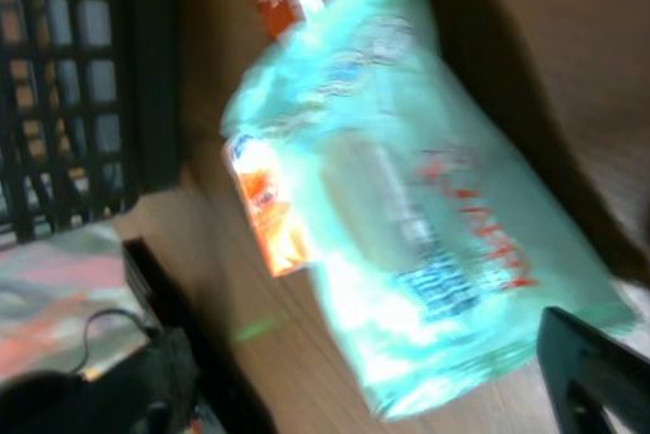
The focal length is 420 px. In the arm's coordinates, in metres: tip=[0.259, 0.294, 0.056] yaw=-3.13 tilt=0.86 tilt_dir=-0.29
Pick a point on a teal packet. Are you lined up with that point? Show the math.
Teal packet: pixel (419, 217)
Going straight down, the gripper lands at: (406, 326)
Gap right in the image: about -0.003 m
Gap up in the image: about 0.028 m
Image right, in the arm's axes = (cos(yaw), sin(yaw)) = (cos(-3.13), sin(-3.13)) = (-1.000, -0.012)
Image up, in the arm's axes = (-sin(yaw), cos(yaw)) = (0.012, -1.000)
Move = gap right * image right + gap up * image up = -0.003 * (-1.000, -0.012) + 0.028 * (0.012, -1.000) = (0.003, -0.028) m
Goal = tip + move = (0.259, 0.294) + (0.003, -0.028) = (0.262, 0.266) m
Length of the move = sqrt(0.003^2 + (-0.028)^2) = 0.028 m
Lined up (within 0.02 m)? 0.028 >= 0.02, so no
